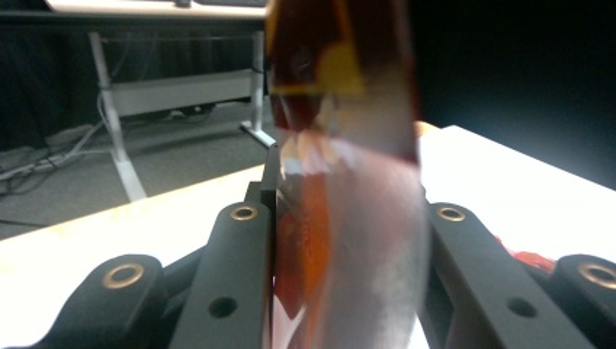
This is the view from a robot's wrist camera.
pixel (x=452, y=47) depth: 49.2in.
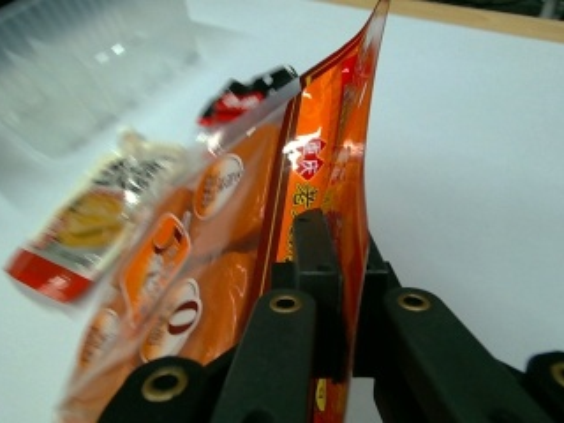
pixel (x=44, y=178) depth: 14.8in.
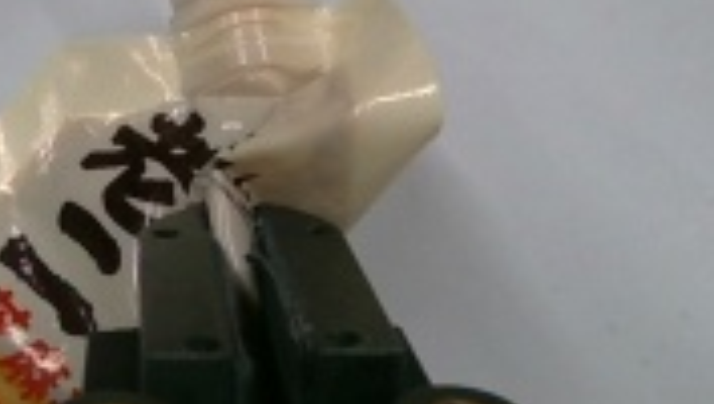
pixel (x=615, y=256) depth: 5.9in.
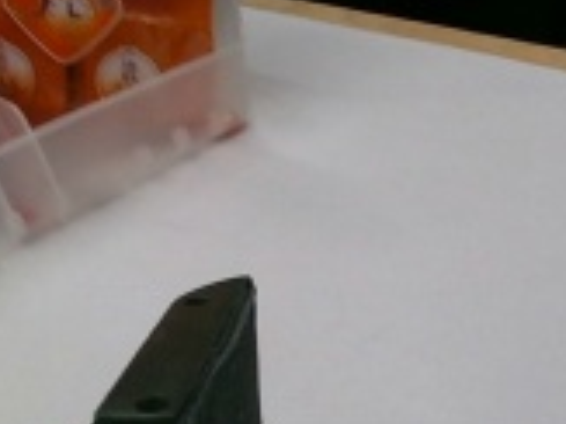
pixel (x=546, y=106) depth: 16.6in.
